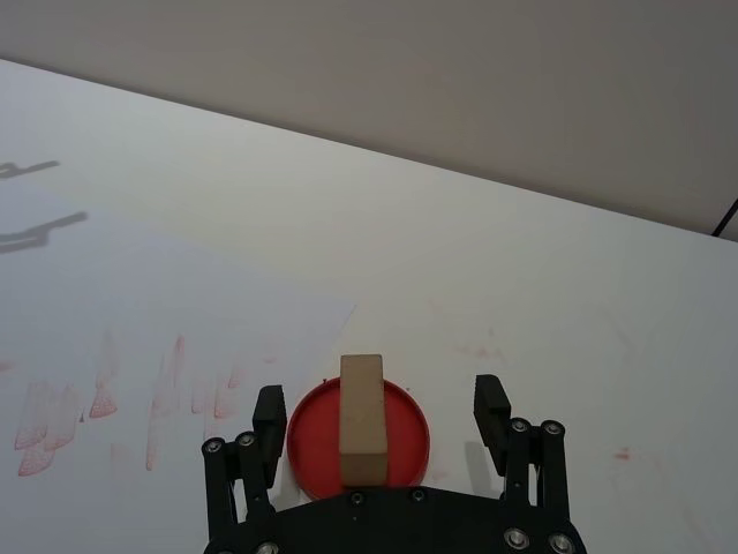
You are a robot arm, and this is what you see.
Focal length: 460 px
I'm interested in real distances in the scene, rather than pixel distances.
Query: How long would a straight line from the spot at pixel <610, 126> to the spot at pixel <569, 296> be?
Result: 13.8 centimetres
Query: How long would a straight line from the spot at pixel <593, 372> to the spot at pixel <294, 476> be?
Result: 17.3 centimetres
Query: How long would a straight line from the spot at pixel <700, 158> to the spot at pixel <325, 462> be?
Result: 33.4 centimetres
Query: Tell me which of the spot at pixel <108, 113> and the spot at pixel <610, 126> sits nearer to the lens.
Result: the spot at pixel <610, 126>
